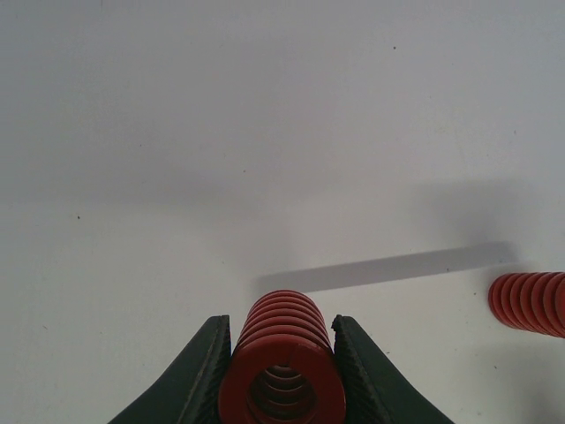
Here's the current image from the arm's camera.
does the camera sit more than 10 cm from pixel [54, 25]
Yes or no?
Yes
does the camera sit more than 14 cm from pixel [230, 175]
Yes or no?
Yes
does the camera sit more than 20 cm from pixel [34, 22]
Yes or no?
Yes
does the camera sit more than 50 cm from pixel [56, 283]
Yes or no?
No
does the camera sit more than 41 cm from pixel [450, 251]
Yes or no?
No
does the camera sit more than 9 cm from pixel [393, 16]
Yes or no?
Yes
